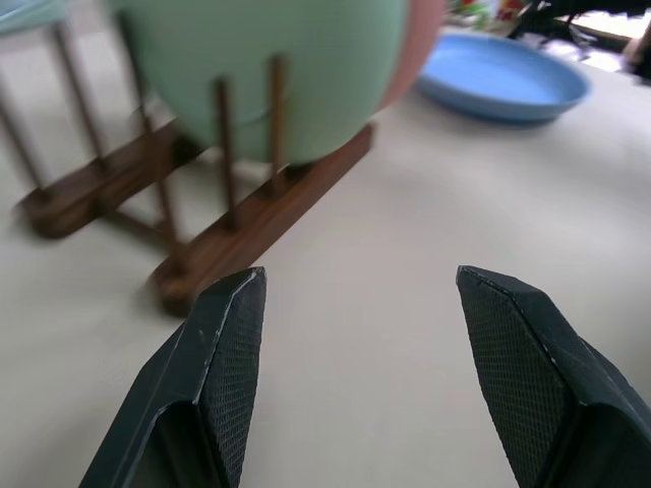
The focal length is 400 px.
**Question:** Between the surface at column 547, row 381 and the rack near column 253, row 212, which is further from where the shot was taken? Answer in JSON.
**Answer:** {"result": "rack near column 253, row 212"}

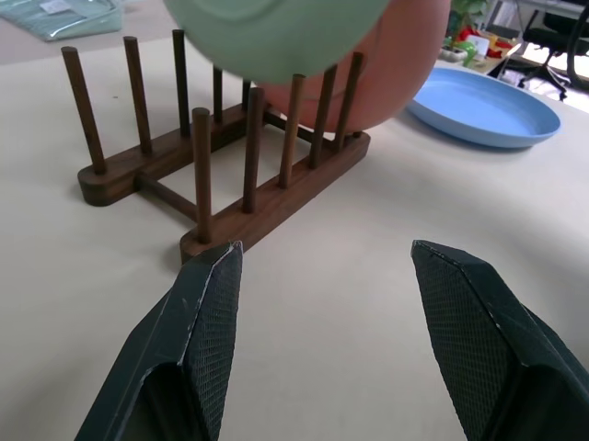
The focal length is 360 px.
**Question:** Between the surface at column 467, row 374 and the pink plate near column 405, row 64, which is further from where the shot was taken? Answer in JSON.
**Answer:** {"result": "pink plate near column 405, row 64"}

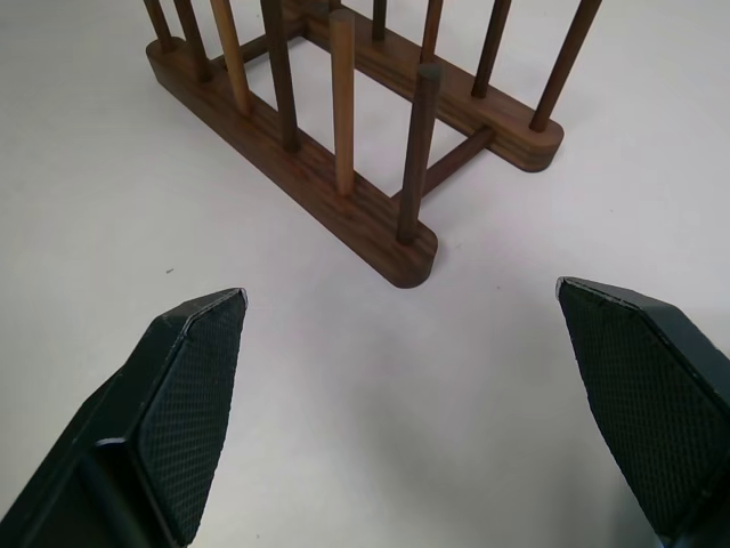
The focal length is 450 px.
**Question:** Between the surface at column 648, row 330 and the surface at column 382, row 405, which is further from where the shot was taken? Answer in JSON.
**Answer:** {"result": "surface at column 382, row 405"}

